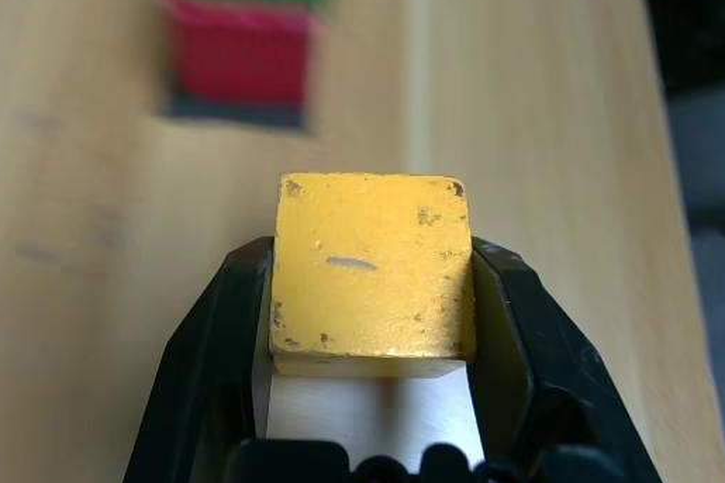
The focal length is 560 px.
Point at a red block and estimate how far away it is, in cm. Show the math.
Pixel: (238, 52)
Edge pixels: (171, 44), (307, 59)
Apparent size = √((307 − 171)² + (59 − 44)²) = 137 px
True size ≈ 3.9 cm
Distance from the camera = focal length × true size ÷ apparent size = 560 × 3.9 ÷ 137 = 15.9 cm
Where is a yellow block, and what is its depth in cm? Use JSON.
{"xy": [373, 297], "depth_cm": 10.7}
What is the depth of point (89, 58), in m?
0.178
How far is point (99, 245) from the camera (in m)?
0.155
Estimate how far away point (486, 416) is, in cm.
9.7
